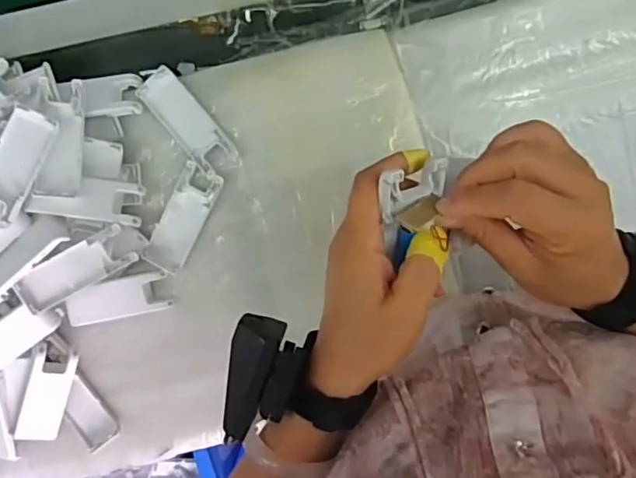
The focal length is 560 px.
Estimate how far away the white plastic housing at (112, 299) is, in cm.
54.8
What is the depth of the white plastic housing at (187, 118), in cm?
52.5
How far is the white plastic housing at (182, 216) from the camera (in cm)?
53.4
